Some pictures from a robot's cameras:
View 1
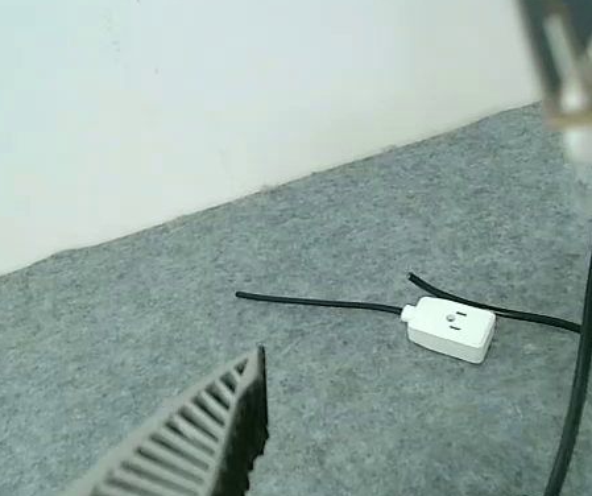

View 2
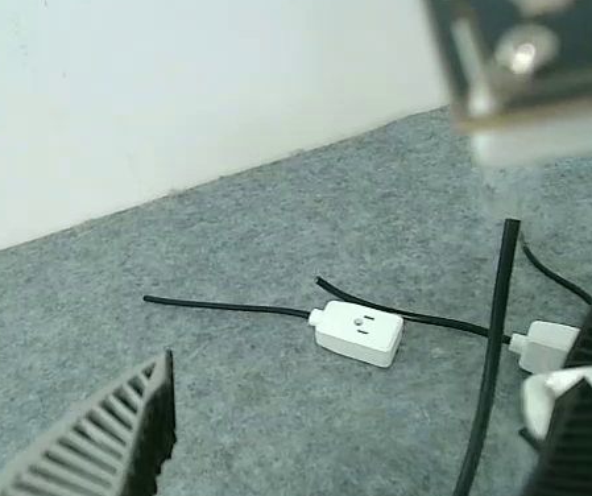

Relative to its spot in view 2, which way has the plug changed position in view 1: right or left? right
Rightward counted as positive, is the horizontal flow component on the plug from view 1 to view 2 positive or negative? negative
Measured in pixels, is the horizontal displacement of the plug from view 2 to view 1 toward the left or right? right
